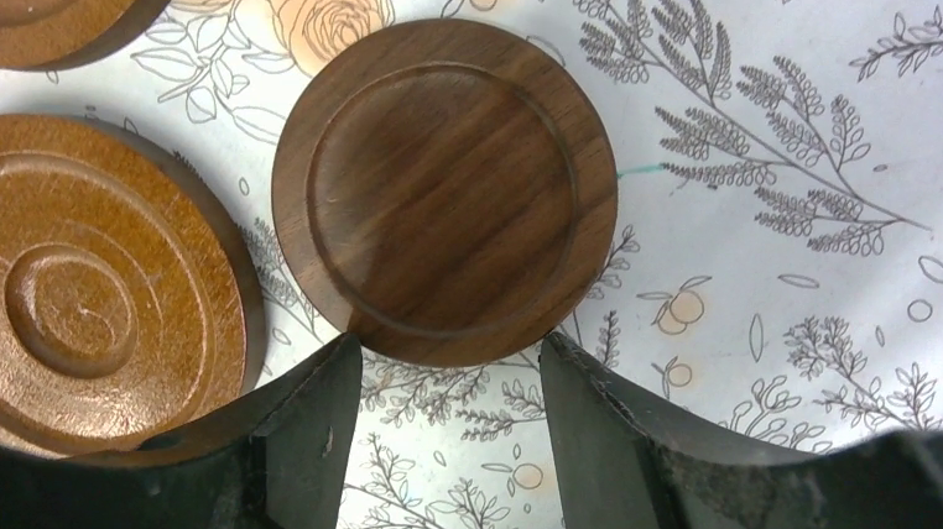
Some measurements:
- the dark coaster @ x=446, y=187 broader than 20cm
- no
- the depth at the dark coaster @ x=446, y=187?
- around 13.8cm
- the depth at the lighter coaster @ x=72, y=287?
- around 15.3cm
